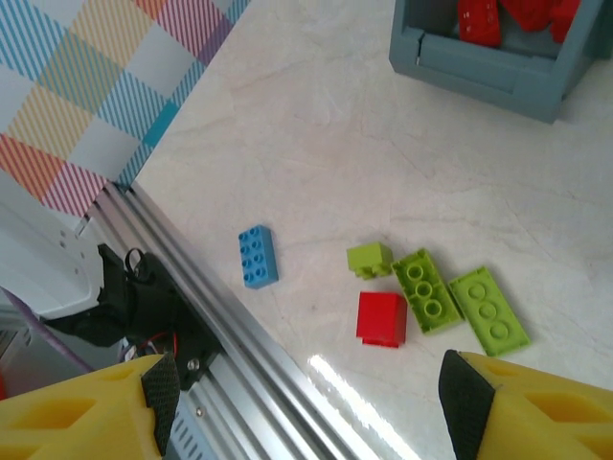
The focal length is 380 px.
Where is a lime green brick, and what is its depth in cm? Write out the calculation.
Position in the image: (371, 259)
Opposite edges: (349, 265), (391, 257)
Size in the image = sqrt((391 - 349)^2 + (265 - 257)^2) = 43 px
Actual size ≈ 3.8 cm
Distance = focal length * actual size / size in the image = 380 * 3.8 / 43 = 33.6 cm
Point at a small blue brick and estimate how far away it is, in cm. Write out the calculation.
Position in the image: (259, 261)
Opposite edges: (252, 227), (262, 286)
Size in the image = sqrt((262 - 252)^2 + (286 - 227)^2) = 60 px
Actual size ≈ 6.7 cm
Distance = focal length * actual size / size in the image = 380 * 6.7 / 60 = 42.4 cm
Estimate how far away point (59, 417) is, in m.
0.071
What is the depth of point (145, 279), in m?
0.498
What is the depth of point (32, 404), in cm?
6.7
